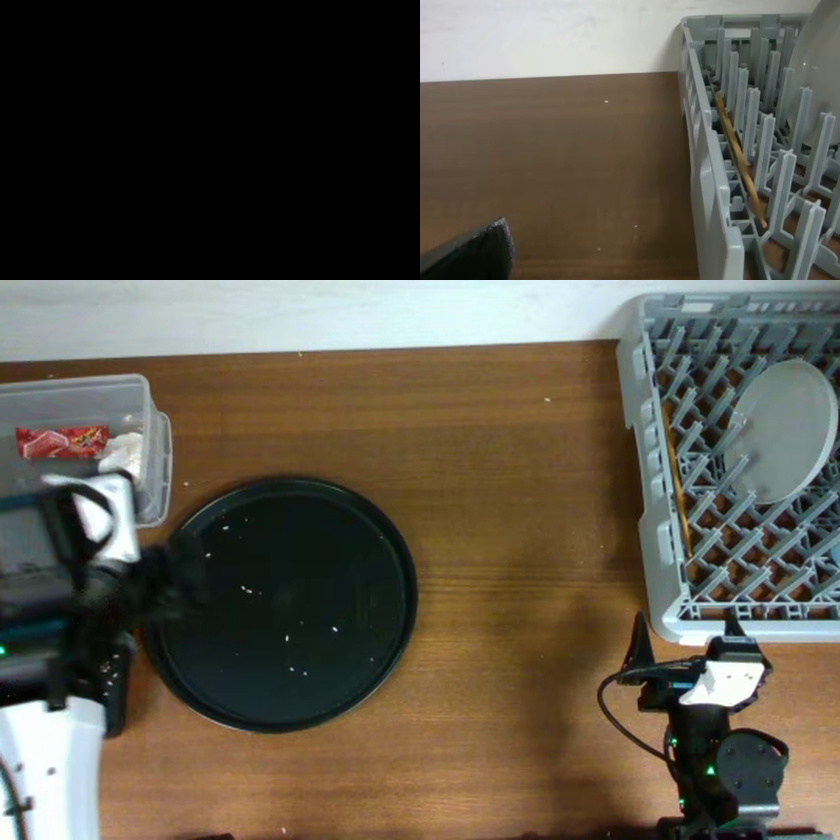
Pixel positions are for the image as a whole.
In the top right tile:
[INFO] the chopsticks located at (739,158) sideways correction: right: 69 millimetres
[INFO] fingertips to the chopsticks located at (739,158) along approach axis: 237 millimetres
